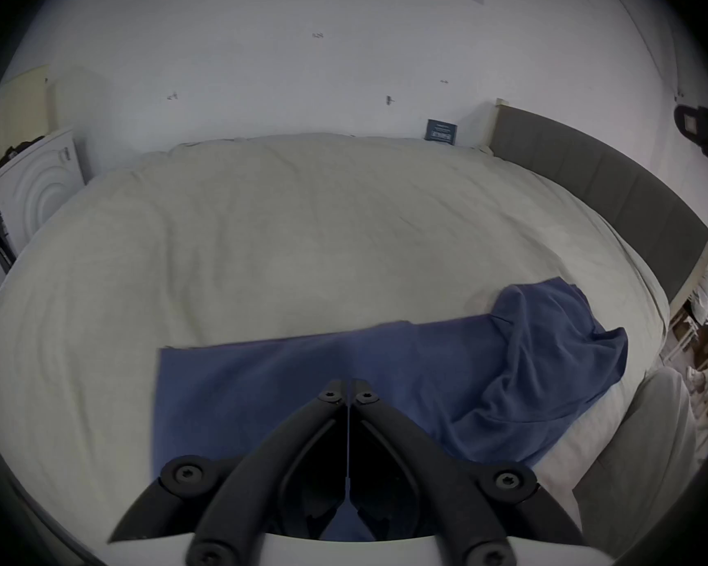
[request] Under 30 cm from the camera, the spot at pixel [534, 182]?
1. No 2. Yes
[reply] 1. No
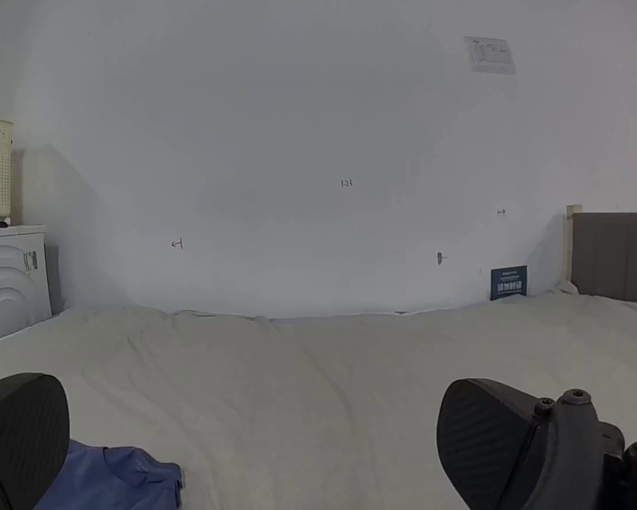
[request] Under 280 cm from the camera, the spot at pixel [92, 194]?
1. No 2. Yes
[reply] 2. Yes
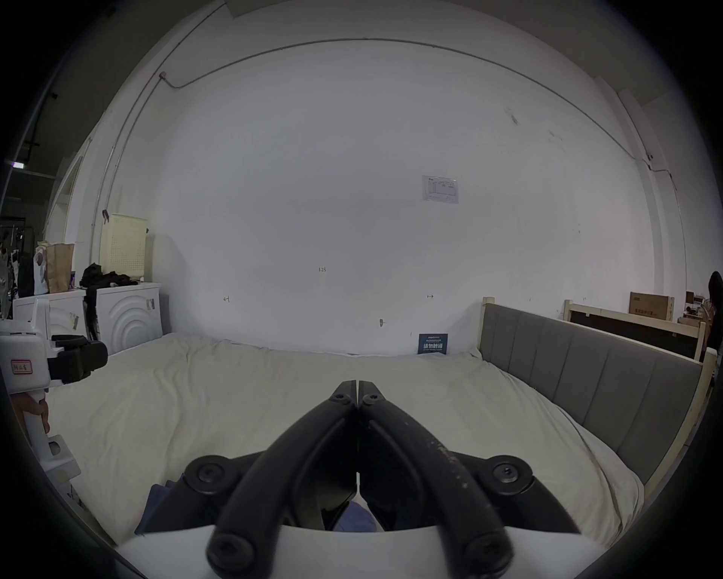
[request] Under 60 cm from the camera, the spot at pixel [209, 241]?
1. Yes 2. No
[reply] 2. No
